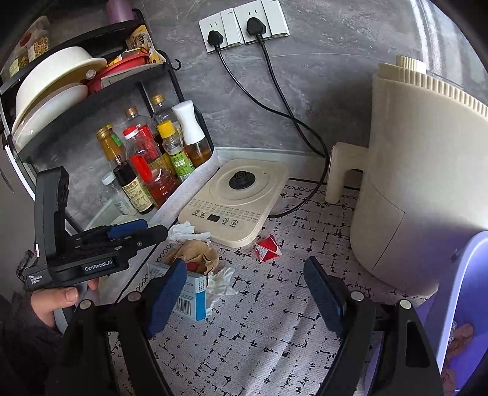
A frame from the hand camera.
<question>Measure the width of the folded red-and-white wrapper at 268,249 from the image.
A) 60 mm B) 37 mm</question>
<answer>B)</answer>
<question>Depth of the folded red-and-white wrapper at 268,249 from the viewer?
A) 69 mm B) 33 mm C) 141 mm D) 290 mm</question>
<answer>D)</answer>
